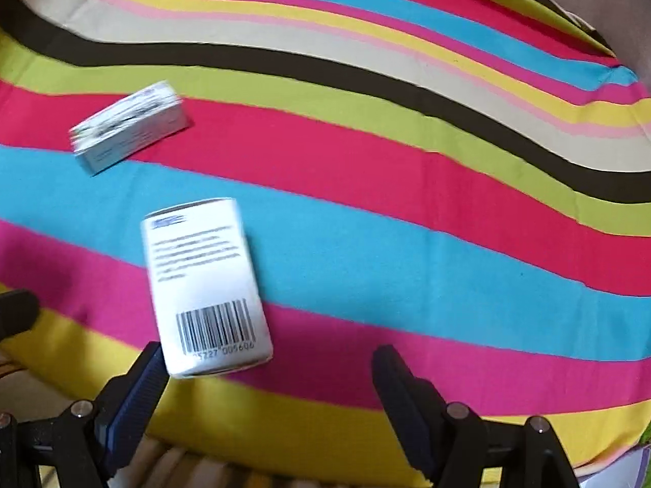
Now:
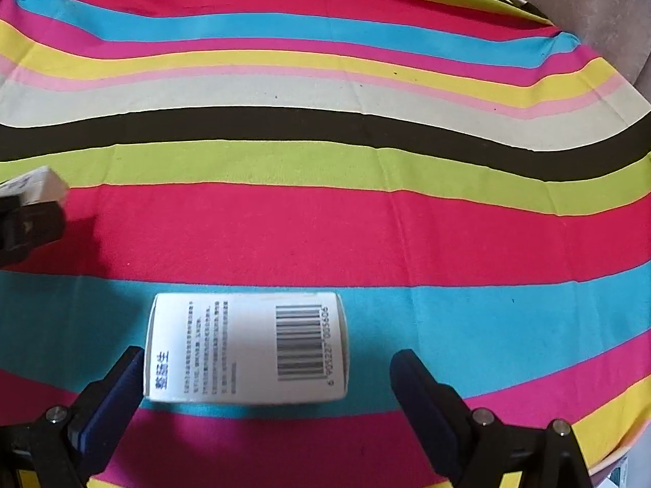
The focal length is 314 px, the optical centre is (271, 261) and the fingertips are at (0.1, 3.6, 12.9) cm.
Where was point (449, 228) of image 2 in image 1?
[476, 196]
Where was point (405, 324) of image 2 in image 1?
[420, 260]
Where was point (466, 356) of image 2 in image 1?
[469, 305]
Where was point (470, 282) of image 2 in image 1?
[487, 245]
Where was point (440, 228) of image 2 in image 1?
[468, 193]
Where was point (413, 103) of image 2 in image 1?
[469, 90]
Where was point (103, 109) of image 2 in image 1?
[182, 37]
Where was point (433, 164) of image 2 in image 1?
[473, 142]
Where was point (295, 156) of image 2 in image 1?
[352, 105]
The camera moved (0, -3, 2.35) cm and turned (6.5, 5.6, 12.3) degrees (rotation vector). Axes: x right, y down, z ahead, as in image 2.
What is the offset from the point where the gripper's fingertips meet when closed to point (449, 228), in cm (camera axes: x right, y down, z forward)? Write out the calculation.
Same point in image 1: (476, 196)
Lens distortion: too large to triangulate
Estimated depth ≈ 17.7 cm
Right of the camera ≈ 11.4 cm
Down from the camera ≈ -2.1 cm
From the fingertips = (right, down, depth) − fingertips = (11.4, -2.1, 17.7) − (0.1, 3.6, 12.9) = (11.3, -5.7, 4.8) cm
Would closing now pinch that exact spot? no
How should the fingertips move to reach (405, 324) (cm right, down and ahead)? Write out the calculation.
Same point in image 1: (420, 260)
Lens distortion: too large to triangulate
Estimated depth ≈ 14.7 cm
Right of the camera ≈ 6.8 cm
Down from the camera ≈ 3.2 cm
From the fingertips = (right, down, depth) − fingertips = (6.8, 3.2, 14.7) − (0.1, 3.6, 12.9) = (6.7, -0.4, 1.8) cm
Would closing now pinch that exact spot? no
